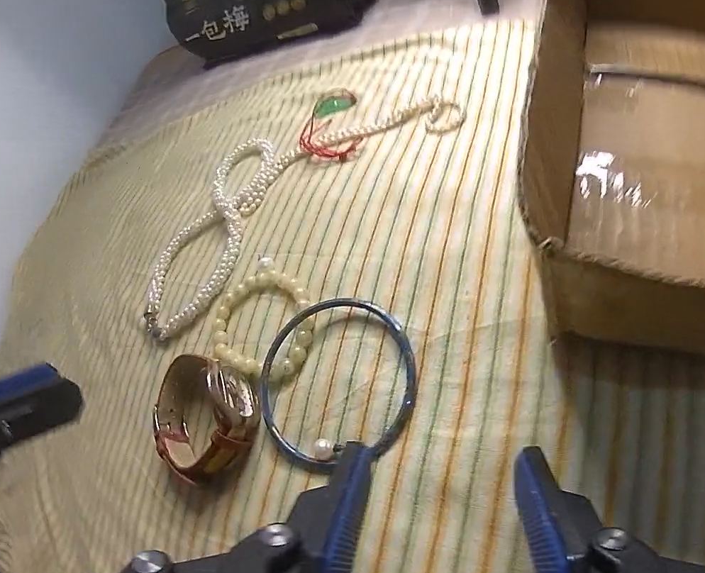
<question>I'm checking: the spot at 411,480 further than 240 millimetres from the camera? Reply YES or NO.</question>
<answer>NO</answer>
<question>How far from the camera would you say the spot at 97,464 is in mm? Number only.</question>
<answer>225</answer>
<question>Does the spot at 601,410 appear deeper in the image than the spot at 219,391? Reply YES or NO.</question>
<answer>NO</answer>
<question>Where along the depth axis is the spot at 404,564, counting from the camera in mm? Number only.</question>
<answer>127</answer>
